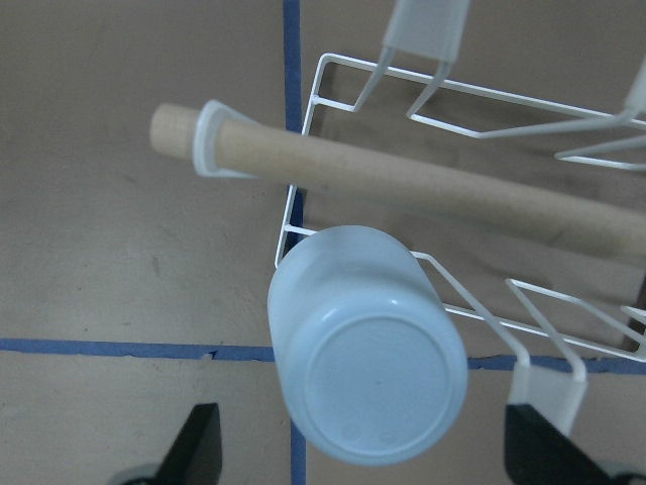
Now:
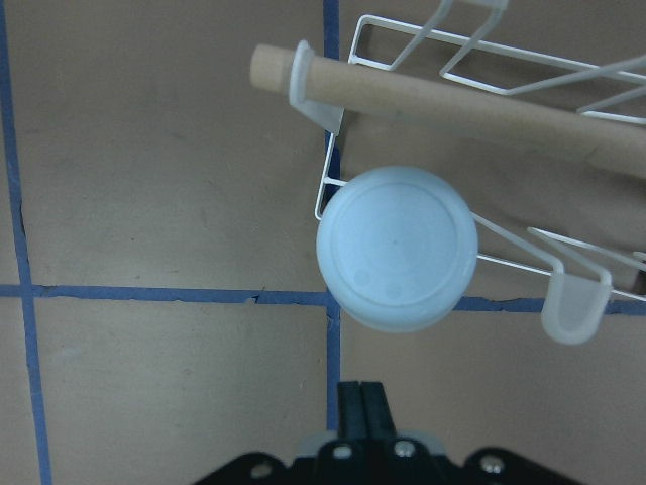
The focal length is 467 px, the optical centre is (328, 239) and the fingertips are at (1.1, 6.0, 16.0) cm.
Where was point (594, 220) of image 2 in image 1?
[577, 270]
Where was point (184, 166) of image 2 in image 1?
[135, 211]
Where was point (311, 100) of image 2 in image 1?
[226, 168]
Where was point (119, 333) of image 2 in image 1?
[65, 391]
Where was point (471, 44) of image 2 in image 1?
[436, 85]
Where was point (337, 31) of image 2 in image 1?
[299, 70]
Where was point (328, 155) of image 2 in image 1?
[288, 202]
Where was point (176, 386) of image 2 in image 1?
[126, 450]
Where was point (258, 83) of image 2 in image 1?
[160, 149]
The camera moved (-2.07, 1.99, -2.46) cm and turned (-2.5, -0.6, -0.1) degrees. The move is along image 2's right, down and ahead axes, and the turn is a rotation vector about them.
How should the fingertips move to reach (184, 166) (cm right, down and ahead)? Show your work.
Same point in image 1: (135, 211)
Lens distortion: small
Without the rotation = (135, 211) rotated by (2.5, 0.6, 0.1) degrees = (140, 190)
Shift in x = 140 - 184 = -44 px
Pixels from centre = 140 - 328 = -188 px
Depth = (focal length · move right - pixels from centre · move ahead) / shift = (467 · (-2.07) - (-188) · (-2.46)) / (-44) = (-966.69 - 462.48) / (-44) = -1429.17 / (-44) = 32.5 cm
Right of the camera = (x - centre x) · depth / focal length = (184 - 328) · 32.5 / 467 = -10.0 cm
Down from the camera = (y - centre y) · depth / focal length = (166 - 239) · 32.5 / 467 = -5.1 cm
From the fingertips = (right, down, depth) - fingertips = (-10.0, -5.1, 32.5) - (1.1, 6.0, 16.0) = (-11.1, -11.1, 16.5) cm
Between the fingers? no
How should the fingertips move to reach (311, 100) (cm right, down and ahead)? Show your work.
Same point in image 1: (226, 168)
Lens distortion: small
Without the rotation = (226, 168) rotated by (2.5, 0.6, 0.1) degrees = (230, 147)
Shift in x = 230 - 311 = -81 px
Pixels from centre = 230 - 328 = -98 px
Depth = (focal length · move right - pixels from centre · move ahead) / shift = (467 · (-2.07) - (-98) · (-2.46)) / (-81) = (-966.69 - 241.08) / (-81) = -1207.77 / (-81) = 14.9 cm
Right of the camera = (x - centre x) · depth / focal length = (311 - 328) · 14.9 / 467 = -0.5 cm
Down from the camera = (y - centre y) · depth / focal length = (100 - 239) · 14.9 / 467 = -4.4 cm
From the fingertips = (right, down, depth) - fingertips = (-0.5, -4.4, 14.9) - (1.1, 6.0, 16.0) = (-1.6, -10.4, -1.1) cm
Between the fingers? no
